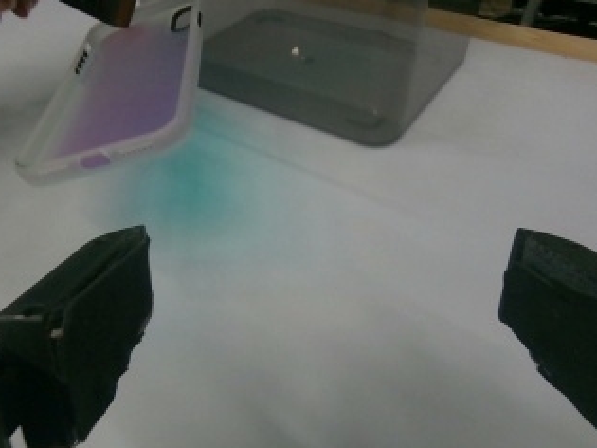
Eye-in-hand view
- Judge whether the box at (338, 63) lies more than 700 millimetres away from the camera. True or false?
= false
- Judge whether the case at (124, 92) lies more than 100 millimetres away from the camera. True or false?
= true
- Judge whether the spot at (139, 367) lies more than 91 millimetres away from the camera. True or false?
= true
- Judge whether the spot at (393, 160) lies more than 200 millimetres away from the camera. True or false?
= true
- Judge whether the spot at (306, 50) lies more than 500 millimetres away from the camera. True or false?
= false
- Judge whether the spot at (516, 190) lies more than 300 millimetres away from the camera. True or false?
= false
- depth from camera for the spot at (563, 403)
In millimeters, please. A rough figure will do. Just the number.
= 165
